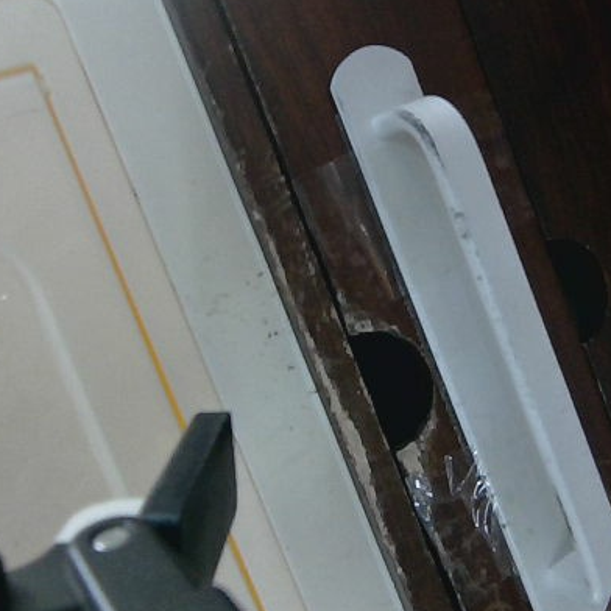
<question>Which direction, left or right, aligns the end effector with the white bar handle at (552, 476)?</question>
<answer>right</answer>
<question>Forward gap along the tool axis between gripper tips and the white bar handle at (552, 476) in inches?</question>
<answer>1.7</answer>
